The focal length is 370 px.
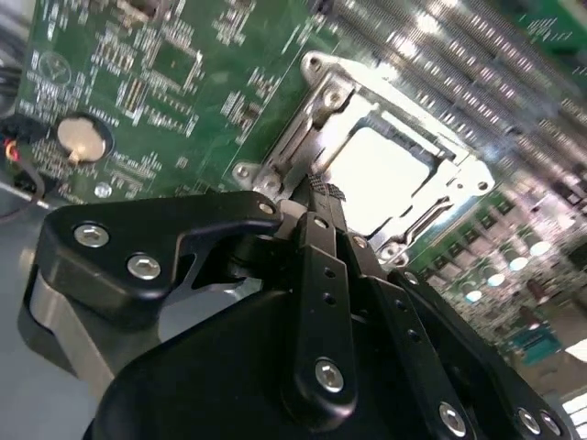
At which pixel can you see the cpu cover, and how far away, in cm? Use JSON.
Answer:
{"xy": [324, 120], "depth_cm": 14.6}

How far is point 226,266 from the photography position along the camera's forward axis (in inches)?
4.18

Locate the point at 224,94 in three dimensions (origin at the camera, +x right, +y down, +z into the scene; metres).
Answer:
(-0.027, -0.050, 0.147)

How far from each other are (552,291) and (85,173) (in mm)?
252

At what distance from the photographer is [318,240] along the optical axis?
0.109 meters

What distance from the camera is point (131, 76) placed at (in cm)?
14.4

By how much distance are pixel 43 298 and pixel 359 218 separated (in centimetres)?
12.9

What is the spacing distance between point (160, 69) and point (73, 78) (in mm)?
37

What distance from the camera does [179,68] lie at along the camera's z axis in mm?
142

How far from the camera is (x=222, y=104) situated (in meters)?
0.149

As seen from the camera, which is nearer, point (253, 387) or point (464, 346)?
point (253, 387)

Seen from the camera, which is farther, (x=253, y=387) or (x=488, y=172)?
(x=488, y=172)

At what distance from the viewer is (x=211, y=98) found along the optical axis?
0.148 m

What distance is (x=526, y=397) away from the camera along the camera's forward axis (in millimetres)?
84

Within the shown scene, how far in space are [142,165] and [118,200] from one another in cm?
2.5

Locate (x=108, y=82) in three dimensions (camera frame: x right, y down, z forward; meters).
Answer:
(-0.074, -0.055, 0.146)

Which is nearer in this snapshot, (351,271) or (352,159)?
(351,271)

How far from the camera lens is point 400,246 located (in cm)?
18.1
